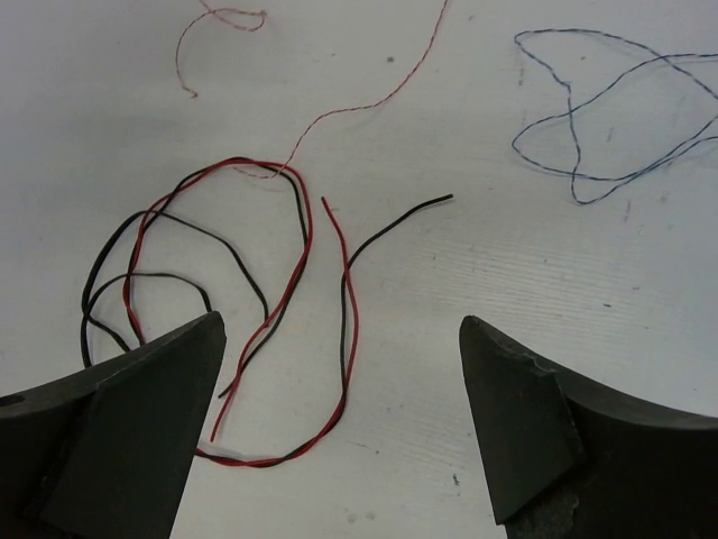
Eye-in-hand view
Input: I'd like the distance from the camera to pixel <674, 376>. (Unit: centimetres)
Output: 28.9 centimetres
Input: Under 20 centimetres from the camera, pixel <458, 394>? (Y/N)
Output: N
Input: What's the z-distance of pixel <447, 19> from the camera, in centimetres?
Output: 37.2 centimetres
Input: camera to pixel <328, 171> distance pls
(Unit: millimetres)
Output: 388 millimetres
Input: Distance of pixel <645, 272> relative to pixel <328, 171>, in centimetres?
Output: 25.8 centimetres
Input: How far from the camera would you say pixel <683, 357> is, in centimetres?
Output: 28.8 centimetres
